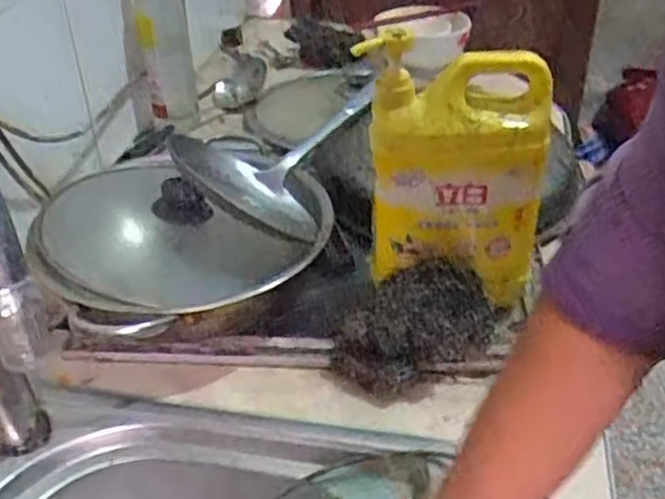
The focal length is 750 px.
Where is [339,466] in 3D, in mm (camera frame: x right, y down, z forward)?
(6, 169, 585)

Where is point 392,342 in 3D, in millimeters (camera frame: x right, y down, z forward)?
(51, 79, 641)

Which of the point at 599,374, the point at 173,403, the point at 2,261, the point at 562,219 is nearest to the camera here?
the point at 2,261

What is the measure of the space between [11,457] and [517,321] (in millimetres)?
458

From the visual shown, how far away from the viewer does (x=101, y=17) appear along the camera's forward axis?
1.112m

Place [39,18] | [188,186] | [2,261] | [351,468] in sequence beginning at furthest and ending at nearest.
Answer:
[39,18]
[188,186]
[351,468]
[2,261]

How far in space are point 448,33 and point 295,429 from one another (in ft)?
2.675

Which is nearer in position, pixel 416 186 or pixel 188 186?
pixel 416 186

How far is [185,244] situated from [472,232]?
263 mm

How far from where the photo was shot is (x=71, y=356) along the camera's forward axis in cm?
69.9

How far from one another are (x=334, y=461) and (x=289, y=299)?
19.6 centimetres

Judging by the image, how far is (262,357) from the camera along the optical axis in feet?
2.245

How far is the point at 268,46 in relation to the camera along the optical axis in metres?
1.427

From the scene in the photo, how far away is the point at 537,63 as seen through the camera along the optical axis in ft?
1.956

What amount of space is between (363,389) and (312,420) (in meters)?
0.050

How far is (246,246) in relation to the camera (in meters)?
0.700

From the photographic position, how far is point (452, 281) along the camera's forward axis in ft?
2.160

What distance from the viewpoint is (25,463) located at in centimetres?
59.0

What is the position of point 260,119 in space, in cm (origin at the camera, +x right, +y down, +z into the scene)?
(-10.8, -19.5, 112.1)

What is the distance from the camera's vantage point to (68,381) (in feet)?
2.206

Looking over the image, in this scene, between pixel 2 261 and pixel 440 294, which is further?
pixel 440 294

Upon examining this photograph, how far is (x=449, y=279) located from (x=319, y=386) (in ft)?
0.482

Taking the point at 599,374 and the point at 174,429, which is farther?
the point at 174,429
